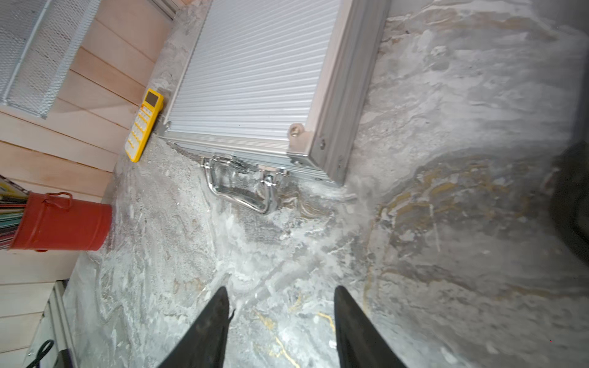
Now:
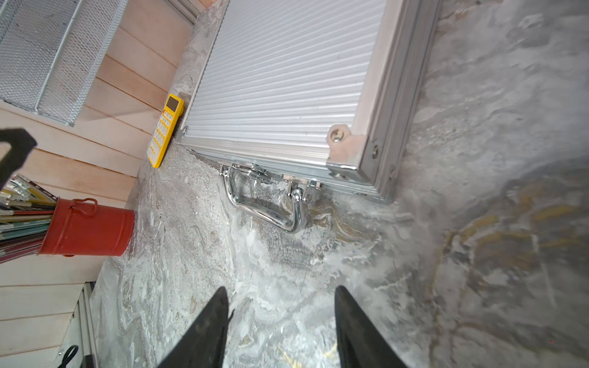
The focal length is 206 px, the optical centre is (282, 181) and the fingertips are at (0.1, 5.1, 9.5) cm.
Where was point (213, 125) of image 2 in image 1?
[194, 121]
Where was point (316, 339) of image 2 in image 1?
[283, 298]
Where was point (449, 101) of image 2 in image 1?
[384, 107]
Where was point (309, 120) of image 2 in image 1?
[276, 120]
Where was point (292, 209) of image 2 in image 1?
[265, 195]
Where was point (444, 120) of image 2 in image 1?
[380, 121]
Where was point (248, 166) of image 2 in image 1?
[227, 158]
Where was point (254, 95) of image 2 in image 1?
[231, 96]
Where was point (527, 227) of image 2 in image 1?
[427, 199]
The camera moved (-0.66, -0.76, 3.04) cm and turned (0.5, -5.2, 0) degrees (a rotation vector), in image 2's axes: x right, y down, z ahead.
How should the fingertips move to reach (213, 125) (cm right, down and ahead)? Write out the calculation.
In image 1: (194, 121)
Lens distortion: small
Corrected for the turn = (194, 121) rotated by (-0.5, 5.2, 0) degrees = (216, 125)
Parallax in x = 216 - 213 = 3 px, too small to triangulate
Depth ≈ 18.3 cm
Right of the camera ≈ -6.2 cm
Down from the camera ≈ -4.6 cm
Offset = (right, down, depth) - fingertips = (-6.2, -4.6, 18.3) - (0.1, 5.1, 9.5) = (-6.3, -9.7, 8.8) cm
Between the fingers? no
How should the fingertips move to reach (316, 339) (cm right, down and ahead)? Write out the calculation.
In image 1: (283, 298)
Lens distortion: small
Corrected for the turn = (283, 298) rotated by (-0.5, 5.2, 0) degrees = (302, 301)
Parallax in y = 301 - 339 = -38 px
Pixels from centre = 301 - 181 = 120 px
Depth = (focal length * move down - pixels from centre * move ahead) / parallax = (206 * (-0.76) - 120 * 3.04) / (-38) = (-156.56 - 364.8) / (-38) = -521.36 / (-38) = 13.7 cm
Right of the camera ≈ 2.2 cm
Down from the camera ≈ 9.8 cm
Offset = (right, down, depth) - fingertips = (2.2, 9.8, 13.7) - (0.1, 5.1, 9.5) = (2.1, 4.7, 4.2) cm
Between the fingers? no
